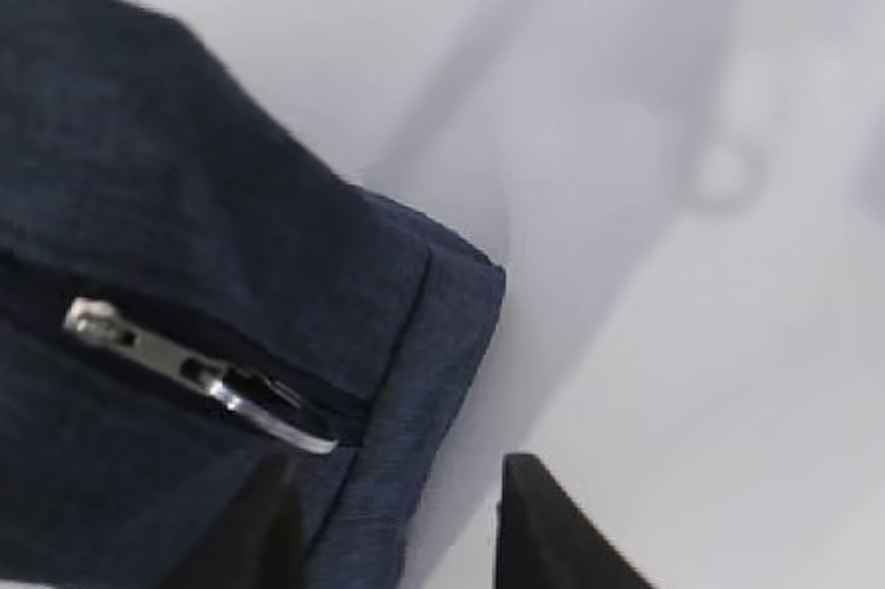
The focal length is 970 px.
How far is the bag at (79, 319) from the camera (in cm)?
15.8
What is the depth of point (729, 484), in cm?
26.7
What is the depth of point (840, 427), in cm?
26.2
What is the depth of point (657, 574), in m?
0.27
